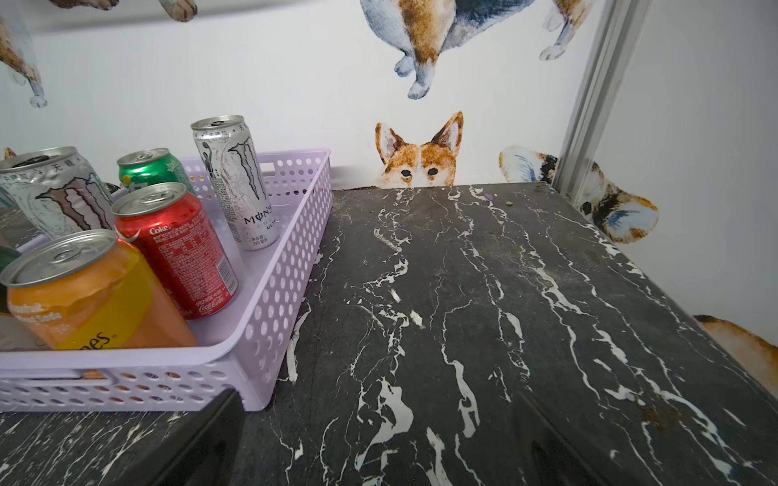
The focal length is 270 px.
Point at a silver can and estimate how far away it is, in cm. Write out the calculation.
Location: (223, 135)
Endpoints: (214, 190), (260, 173)
Apparent span = √((260 − 214)² + (190 − 173)²) = 49 px
Physical span ≈ 5.4 cm
Distance from the camera = focal length × physical span / apparent span = 270 × 5.4 / 49 = 29.8 cm
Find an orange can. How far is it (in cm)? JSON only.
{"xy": [87, 296], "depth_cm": 16.2}
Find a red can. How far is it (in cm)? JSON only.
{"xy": [163, 221], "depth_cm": 21.8}
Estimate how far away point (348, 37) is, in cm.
39.6
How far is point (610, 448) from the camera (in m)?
0.167
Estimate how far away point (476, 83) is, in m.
0.415
